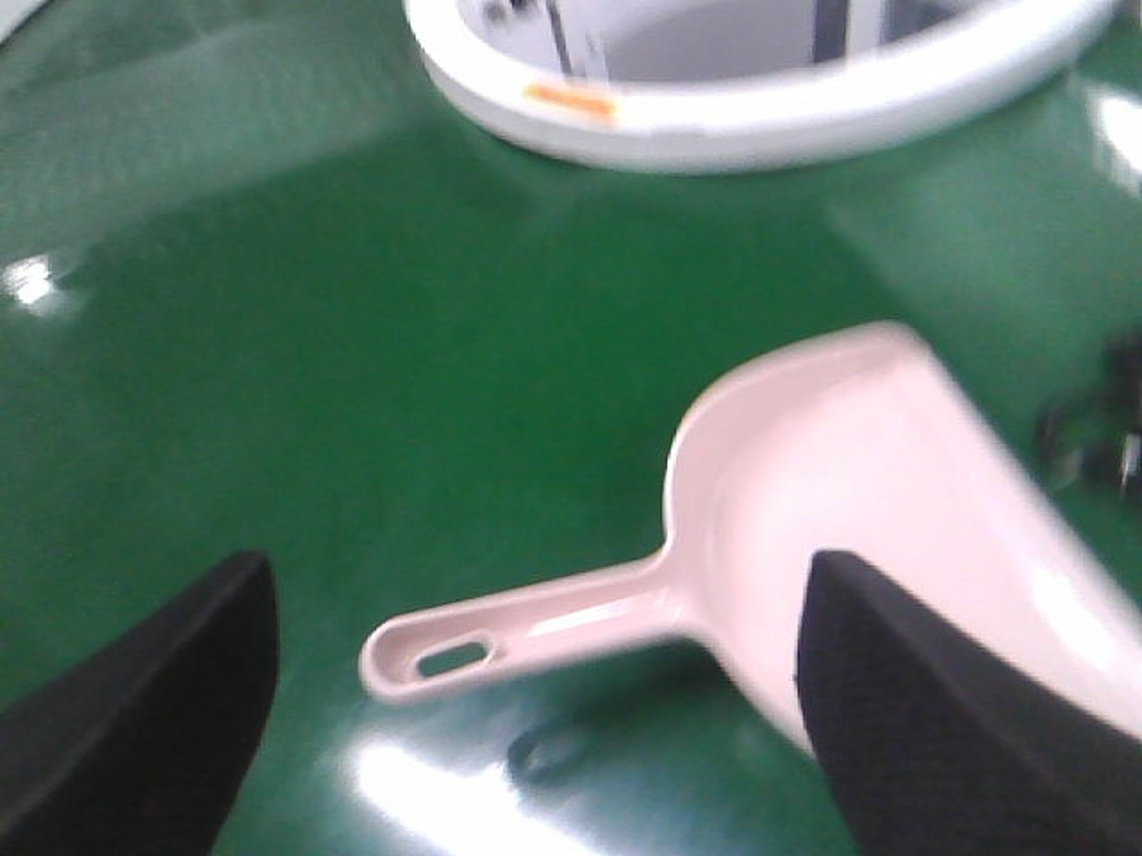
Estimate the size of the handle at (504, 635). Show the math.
Actual size ≈ 12.2 cm
Edge pixels: (359, 670), (675, 594)
Apparent size = sqrt((675 - 359)^2 + (670 - 594)^2) = 325 px
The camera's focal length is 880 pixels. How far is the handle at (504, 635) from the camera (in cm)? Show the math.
Distance from the camera = focal length * actual size / apparent size = 880 * 12.2 / 325 = 33.0 cm
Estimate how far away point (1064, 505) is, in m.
0.391
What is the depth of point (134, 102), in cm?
81.3
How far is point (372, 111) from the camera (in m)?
0.718
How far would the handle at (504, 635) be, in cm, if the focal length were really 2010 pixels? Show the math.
Distance from the camera = focal length * actual size / apparent size = 2010 * 12.2 / 325 = 75.5 cm
